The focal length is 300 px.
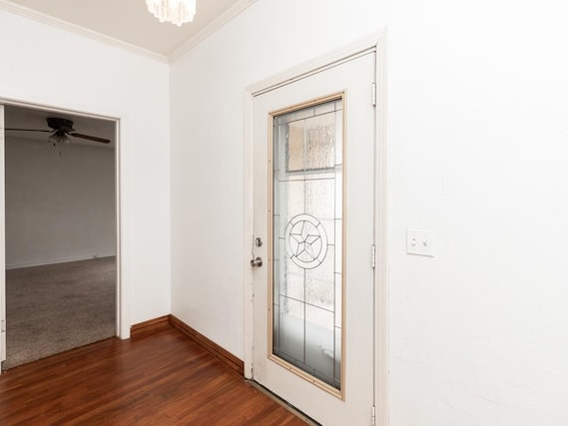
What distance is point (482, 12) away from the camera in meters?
1.21

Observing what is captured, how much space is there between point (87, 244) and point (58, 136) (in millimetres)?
3261

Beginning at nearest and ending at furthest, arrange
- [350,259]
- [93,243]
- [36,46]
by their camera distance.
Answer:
[350,259] < [36,46] < [93,243]

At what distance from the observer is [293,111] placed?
1.91 meters

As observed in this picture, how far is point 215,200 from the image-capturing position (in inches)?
102

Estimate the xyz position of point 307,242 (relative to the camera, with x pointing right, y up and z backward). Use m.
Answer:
(0.15, -0.19, -1.85)

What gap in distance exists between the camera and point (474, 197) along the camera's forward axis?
4.05ft

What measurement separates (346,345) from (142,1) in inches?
109

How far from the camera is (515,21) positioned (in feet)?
3.73

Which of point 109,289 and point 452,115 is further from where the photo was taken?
point 109,289

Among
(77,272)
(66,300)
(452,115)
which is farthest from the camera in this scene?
(77,272)

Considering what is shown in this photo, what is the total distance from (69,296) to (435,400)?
455cm

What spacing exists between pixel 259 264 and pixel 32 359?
83.3 inches

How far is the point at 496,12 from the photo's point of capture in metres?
1.18

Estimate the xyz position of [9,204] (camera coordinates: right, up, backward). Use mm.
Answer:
(-5458, 180, -5826)

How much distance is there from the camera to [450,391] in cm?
130

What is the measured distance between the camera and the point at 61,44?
2491 mm

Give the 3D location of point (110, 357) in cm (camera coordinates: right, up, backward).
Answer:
(-149, -124, -253)

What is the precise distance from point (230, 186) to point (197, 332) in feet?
4.82

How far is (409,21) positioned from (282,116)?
885 mm

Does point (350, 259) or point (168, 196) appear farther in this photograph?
point (168, 196)

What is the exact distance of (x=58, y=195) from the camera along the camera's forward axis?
645 centimetres
